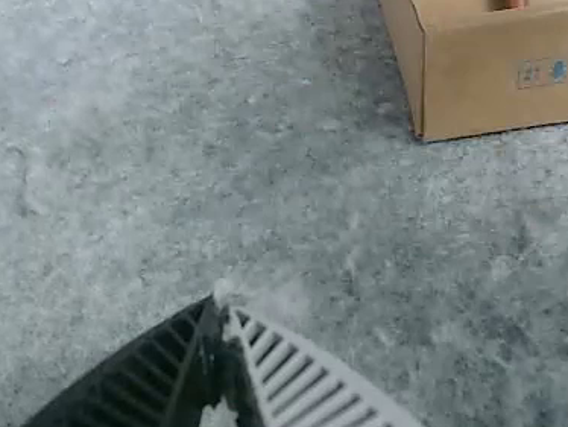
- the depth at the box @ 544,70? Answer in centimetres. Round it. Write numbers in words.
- Twenty-four centimetres.
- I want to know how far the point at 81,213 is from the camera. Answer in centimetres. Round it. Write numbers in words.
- Twenty-seven centimetres.
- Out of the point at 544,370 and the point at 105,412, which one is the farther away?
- The point at 544,370.
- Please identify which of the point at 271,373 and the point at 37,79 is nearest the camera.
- The point at 271,373.
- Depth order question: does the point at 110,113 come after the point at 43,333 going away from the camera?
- Yes.
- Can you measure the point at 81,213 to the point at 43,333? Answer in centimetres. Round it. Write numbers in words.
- Five centimetres.
